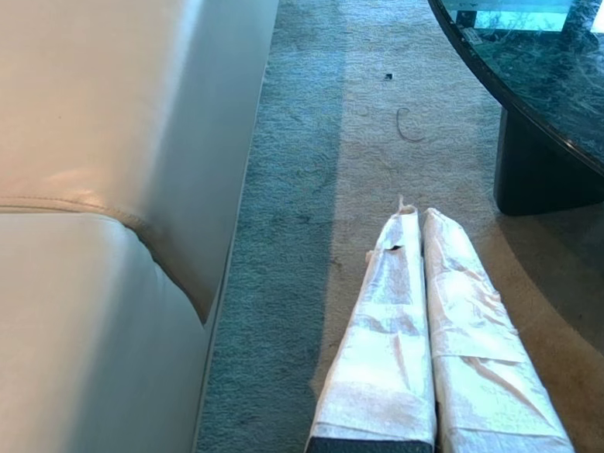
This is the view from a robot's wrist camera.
I want the one farther from the camera, the spot at (132,301) or the spot at (404,47).

the spot at (404,47)

In terms of distance from the camera, does the spot at (446,116) exceed the spot at (440,16)? Return a boolean.

true

Tell me the distance from the camera to the spot at (369,136). In cm, please.

approximately 102.0 cm

what is distance of the spot at (107,235) to the camera
In cm, please.

approximately 42.4 cm

the depth at the spot at (195,101) in cm?

approximately 55.1 cm

Please compute the straight-line distance between the spot at (132,301) and the spot at (107,235). In cm, please.

approximately 5.6 cm

